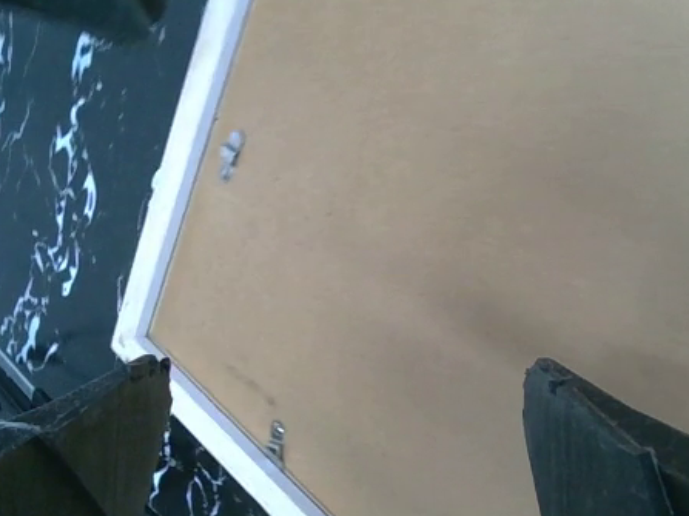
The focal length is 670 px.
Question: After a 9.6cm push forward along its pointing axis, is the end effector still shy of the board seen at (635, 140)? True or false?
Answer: false

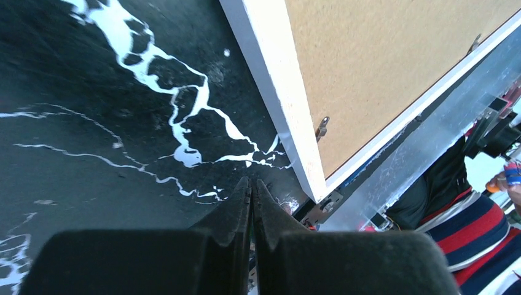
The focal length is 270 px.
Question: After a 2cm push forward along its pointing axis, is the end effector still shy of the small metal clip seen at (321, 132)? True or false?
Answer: true

